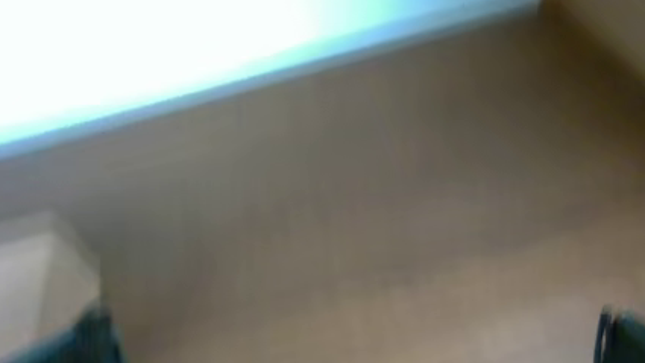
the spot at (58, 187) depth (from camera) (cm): 68.6
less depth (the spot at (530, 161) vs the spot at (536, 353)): spot at (536, 353)
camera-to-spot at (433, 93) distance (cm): 69.7
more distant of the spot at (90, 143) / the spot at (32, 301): spot at (90, 143)
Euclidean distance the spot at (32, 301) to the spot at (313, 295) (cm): 25.2
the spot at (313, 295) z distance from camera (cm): 52.2
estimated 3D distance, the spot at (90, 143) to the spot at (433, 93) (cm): 50.1
